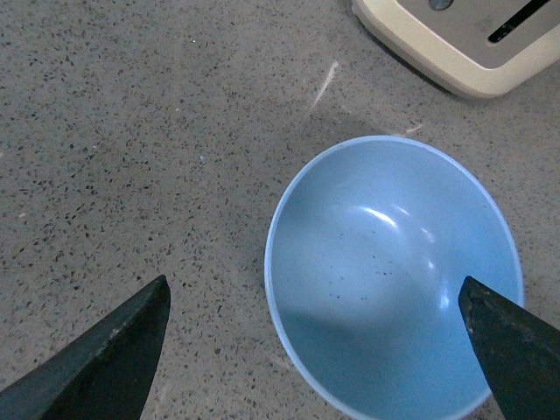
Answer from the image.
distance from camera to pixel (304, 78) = 24.0 cm.
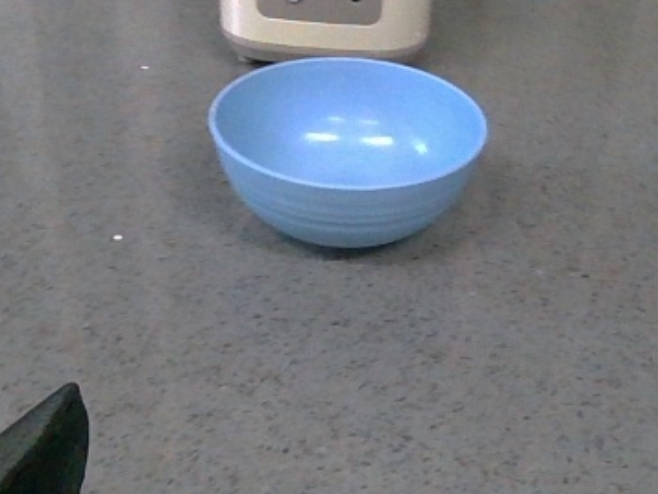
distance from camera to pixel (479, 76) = 54.7 cm.
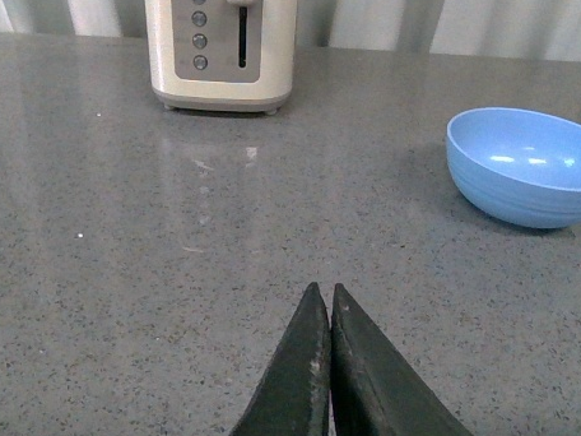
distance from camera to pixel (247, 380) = 26.2 cm.
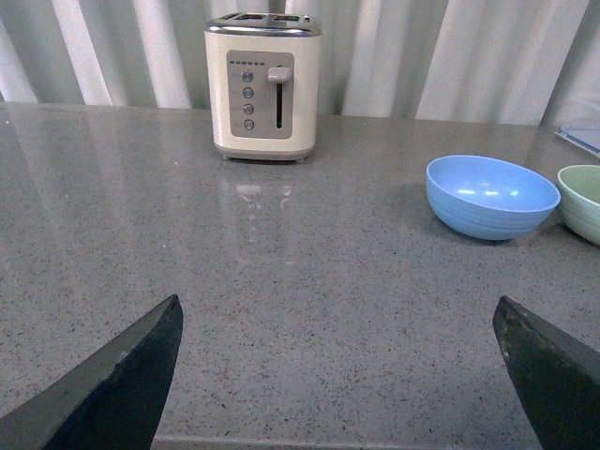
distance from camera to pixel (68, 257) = 35.1 cm.
